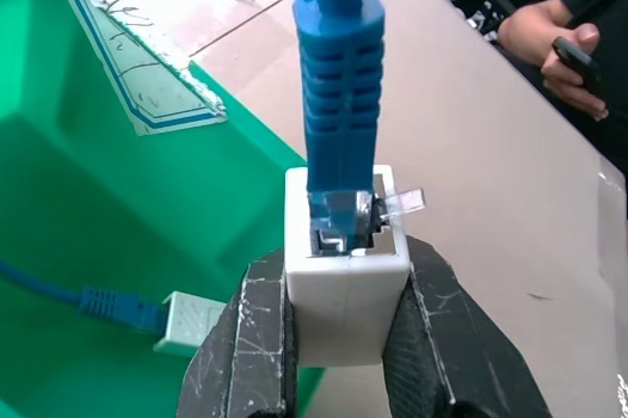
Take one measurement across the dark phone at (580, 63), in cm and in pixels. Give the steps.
True size ≈ 9.0 cm
Edges: (557, 38), (599, 85)
Size in pixels = sqrt((599 - 557)^2 + (85 - 38)^2) = 63 px
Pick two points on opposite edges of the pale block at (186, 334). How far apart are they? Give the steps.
True size ≈ 2.3 cm
Edges: (182, 355), (196, 296)
Size in pixels = sqrt((196 - 182)^2 + (355 - 296)^2) = 61 px
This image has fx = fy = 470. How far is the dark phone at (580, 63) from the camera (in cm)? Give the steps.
Distance from the camera = focal length * true size / size in pixels = 470 * 9.0 / 63 = 67.1 cm
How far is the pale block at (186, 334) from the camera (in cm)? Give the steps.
Distance from the camera = focal length * true size / size in pixels = 470 * 2.3 / 61 = 17.7 cm
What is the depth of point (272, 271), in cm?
7.8
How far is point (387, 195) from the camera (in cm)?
7.4
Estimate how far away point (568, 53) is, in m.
0.661
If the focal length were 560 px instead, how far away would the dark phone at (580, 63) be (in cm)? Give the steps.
Distance from the camera = focal length * true size / size in pixels = 560 * 9.0 / 63 = 80.0 cm
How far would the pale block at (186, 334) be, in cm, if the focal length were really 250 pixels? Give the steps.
Distance from the camera = focal length * true size / size in pixels = 250 * 2.3 / 61 = 9.4 cm
